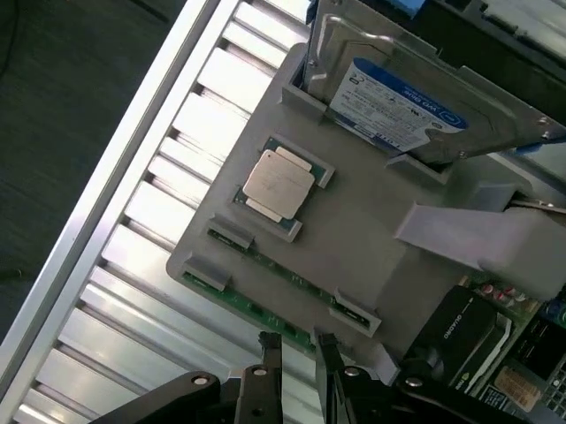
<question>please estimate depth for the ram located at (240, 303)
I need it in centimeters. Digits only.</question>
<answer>25.6</answer>
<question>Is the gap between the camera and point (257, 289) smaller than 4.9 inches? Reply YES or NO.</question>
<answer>NO</answer>
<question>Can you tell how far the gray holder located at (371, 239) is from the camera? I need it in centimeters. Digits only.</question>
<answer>26.9</answer>
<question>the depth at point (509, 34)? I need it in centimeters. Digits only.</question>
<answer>11.6</answer>
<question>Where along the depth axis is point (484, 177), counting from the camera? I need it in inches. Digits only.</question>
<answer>10.5</answer>
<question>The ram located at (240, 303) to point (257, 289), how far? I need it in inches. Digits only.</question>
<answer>0.8</answer>
